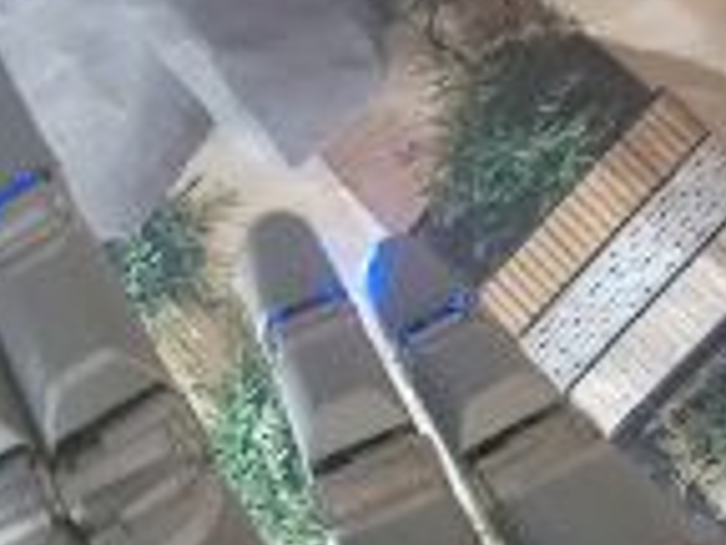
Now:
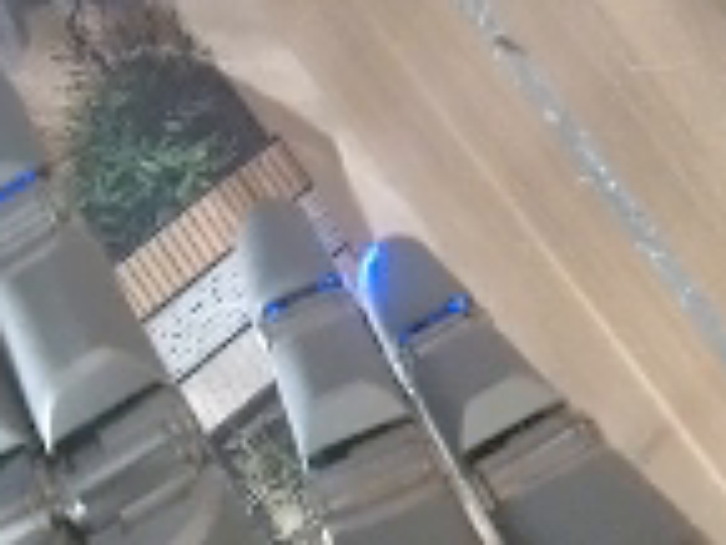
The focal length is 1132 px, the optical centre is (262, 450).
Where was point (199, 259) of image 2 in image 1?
[591, 238]
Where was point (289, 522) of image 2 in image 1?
out of view
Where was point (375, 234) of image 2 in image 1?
out of view
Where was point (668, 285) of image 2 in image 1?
out of view
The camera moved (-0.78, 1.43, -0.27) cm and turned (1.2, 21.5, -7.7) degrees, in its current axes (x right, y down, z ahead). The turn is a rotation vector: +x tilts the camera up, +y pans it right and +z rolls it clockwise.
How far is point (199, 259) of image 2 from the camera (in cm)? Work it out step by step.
Same point in image 1: (591, 238)
Lens distortion: small, but non-square pixels can throw off triangulation
Depth ~ 54.6 cm
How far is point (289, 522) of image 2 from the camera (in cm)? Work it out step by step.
Same point in image 1: out of view, so can't triangulate
Depth ~ 55.5 cm
